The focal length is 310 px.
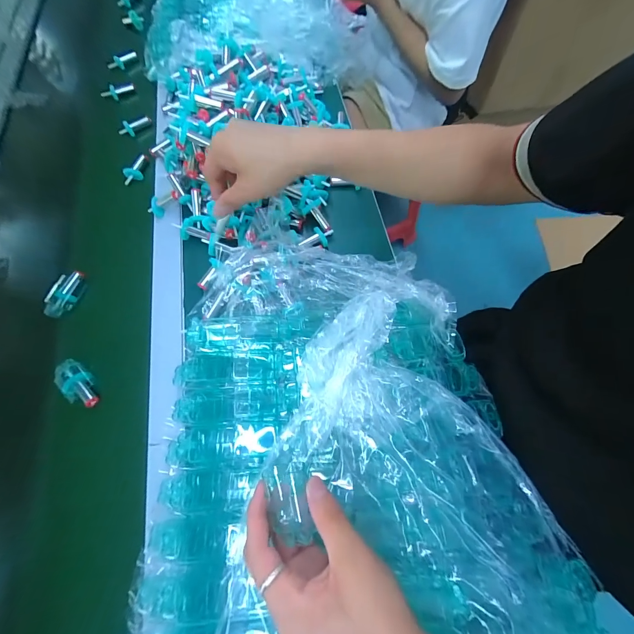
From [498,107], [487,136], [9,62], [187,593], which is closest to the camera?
[187,593]

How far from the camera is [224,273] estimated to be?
1.248 ft

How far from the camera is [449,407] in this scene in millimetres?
307

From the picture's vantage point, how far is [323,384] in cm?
30.9

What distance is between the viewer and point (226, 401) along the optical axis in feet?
1.14

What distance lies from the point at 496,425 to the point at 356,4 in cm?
82.2

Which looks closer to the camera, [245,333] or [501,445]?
[501,445]

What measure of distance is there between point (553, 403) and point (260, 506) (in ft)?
1.14

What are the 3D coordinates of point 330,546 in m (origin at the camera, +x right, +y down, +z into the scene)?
(0.009, 0.155, 0.208)

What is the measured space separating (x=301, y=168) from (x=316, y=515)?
309 millimetres

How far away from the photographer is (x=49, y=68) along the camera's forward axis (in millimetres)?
785

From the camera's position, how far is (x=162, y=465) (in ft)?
1.09

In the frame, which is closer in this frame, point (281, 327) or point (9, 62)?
point (281, 327)

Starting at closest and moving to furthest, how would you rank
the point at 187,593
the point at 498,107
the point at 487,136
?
the point at 187,593 → the point at 487,136 → the point at 498,107

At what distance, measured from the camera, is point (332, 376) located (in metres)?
0.31

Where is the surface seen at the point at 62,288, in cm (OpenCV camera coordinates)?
(-35.5, -3.9, 42.8)

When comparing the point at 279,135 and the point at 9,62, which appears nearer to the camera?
the point at 279,135

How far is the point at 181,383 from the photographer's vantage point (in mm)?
361

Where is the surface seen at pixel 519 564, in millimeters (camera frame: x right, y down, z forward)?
(176, 215, 266)

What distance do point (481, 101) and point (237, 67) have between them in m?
0.88

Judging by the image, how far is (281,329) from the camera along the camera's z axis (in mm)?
375

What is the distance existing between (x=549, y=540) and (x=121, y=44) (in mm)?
1150

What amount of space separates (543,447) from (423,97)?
758 mm
